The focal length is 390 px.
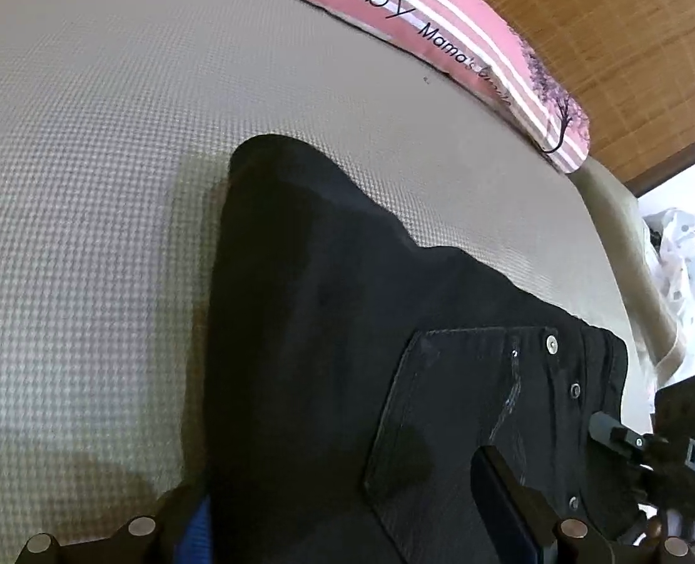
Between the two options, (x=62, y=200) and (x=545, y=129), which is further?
(x=545, y=129)

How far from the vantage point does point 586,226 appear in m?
0.536

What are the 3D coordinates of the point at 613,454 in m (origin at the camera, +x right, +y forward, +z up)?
(0.170, 0.183, -0.102)

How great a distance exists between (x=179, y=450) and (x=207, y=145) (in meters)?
0.127

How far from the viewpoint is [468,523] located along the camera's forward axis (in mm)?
116

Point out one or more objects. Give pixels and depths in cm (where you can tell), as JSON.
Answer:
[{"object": "pink striped pillow", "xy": [420, 6]}, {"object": "black pants", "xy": [357, 400], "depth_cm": 11.4}, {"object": "beige mattress", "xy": [32, 187]}, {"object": "wooden headboard", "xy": [670, 0]}]

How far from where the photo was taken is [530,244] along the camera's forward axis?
33.0cm

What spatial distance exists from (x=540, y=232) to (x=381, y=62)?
228mm

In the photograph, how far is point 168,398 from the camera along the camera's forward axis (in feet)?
0.347

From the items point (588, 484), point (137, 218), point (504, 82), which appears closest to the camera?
point (137, 218)

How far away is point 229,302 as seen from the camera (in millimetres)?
112

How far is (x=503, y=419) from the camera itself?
0.144 m

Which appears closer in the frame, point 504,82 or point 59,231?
point 59,231

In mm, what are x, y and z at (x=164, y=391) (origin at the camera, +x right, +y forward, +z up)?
(-57, 106, -32)

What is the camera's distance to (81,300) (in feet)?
0.335

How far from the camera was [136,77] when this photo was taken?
0.151 meters

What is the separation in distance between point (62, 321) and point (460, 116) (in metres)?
0.379

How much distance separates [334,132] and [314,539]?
20.4cm
